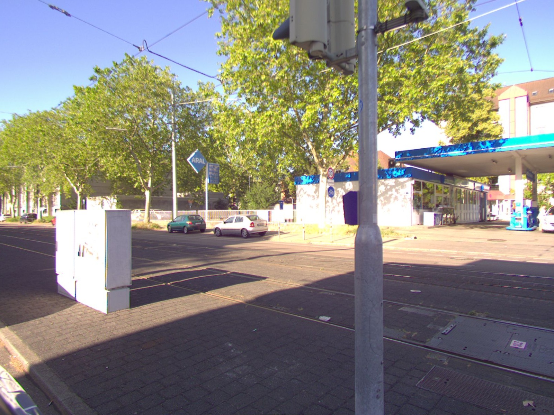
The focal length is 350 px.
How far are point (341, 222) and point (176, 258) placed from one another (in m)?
17.9

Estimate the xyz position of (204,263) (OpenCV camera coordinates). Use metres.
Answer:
(-1.95, 1.47, 9.26)

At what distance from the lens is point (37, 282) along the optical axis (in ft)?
22.4

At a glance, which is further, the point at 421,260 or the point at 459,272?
the point at 421,260

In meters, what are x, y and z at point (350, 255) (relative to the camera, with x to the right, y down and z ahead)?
(2.39, 1.52, 11.21)

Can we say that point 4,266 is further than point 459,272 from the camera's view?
Yes

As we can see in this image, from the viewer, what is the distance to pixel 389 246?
1547cm

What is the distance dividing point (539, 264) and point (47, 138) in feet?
144

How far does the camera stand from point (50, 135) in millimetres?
37508

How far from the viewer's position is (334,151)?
20405mm

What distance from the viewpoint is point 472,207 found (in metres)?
35.8

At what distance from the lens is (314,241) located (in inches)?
730

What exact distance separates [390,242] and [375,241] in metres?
0.87

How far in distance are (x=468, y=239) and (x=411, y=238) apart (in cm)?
259

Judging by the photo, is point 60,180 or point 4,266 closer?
point 4,266

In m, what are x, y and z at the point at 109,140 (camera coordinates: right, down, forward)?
(-15.17, -5.90, 31.23)

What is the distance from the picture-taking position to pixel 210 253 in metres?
11.4

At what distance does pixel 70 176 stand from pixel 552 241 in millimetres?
47179

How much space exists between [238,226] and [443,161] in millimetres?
14526

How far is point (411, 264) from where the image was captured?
29.7ft

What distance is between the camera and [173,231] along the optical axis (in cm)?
2703

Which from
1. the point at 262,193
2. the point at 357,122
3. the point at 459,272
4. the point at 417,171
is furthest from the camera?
the point at 262,193

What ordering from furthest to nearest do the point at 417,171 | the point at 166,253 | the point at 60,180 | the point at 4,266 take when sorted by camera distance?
the point at 60,180
the point at 417,171
the point at 166,253
the point at 4,266
